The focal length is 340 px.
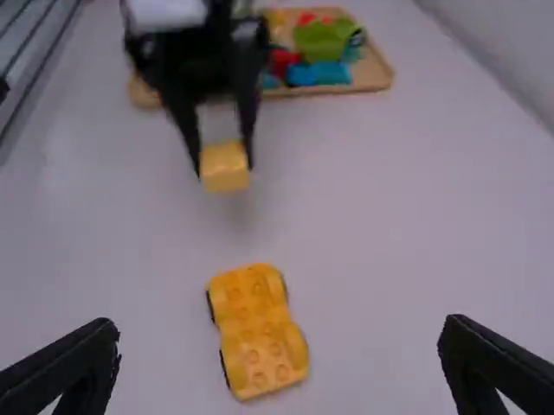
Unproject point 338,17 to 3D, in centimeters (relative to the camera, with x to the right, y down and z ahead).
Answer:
(11.4, -36.4, 63.1)

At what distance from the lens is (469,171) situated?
1.279ft

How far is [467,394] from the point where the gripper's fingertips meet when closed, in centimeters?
4.8

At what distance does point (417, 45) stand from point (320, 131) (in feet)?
1.028

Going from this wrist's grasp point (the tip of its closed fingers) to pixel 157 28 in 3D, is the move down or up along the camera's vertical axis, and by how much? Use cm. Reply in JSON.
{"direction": "up", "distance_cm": 12.9}

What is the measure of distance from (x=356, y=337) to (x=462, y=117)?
0.353 meters

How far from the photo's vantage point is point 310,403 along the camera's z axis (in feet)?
0.773

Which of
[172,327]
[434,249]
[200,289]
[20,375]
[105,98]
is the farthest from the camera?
[105,98]

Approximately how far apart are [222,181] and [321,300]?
13.1 cm

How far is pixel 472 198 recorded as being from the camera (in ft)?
1.192

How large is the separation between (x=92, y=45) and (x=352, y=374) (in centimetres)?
60.2

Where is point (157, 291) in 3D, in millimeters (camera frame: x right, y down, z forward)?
(-101, 67, 283)

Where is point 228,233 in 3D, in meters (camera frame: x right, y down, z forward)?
(-0.047, 0.021, 0.323)

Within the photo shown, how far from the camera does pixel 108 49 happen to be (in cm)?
53.6

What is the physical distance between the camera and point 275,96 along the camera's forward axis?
461 mm

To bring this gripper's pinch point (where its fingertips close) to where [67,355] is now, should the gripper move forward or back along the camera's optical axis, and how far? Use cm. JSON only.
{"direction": "back", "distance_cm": 2.1}

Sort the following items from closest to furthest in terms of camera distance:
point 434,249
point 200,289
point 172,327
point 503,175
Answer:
point 172,327
point 200,289
point 434,249
point 503,175

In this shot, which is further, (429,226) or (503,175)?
(503,175)

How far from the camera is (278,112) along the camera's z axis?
0.445m

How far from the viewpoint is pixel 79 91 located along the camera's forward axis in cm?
46.0

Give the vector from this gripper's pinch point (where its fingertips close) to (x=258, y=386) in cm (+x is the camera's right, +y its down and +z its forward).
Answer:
(-1.4, 8.0, 12.5)

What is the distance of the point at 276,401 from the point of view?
0.771 feet

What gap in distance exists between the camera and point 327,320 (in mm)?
273

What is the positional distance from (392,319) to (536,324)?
12.0 cm

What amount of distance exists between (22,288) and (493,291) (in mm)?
403

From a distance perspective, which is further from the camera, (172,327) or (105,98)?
(105,98)

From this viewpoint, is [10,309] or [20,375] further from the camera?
[10,309]
